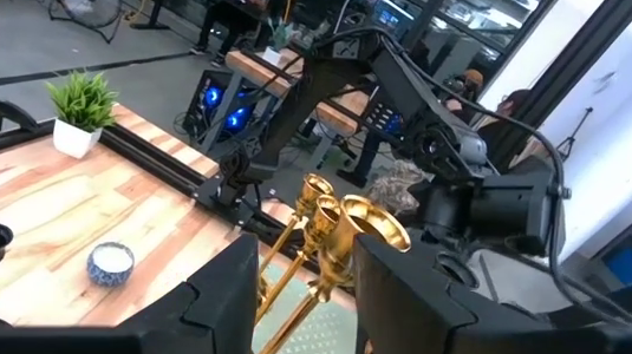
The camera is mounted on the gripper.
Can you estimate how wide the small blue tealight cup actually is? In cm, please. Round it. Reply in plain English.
Approximately 6 cm.
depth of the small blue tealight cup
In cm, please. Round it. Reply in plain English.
It's roughly 56 cm from the lens.
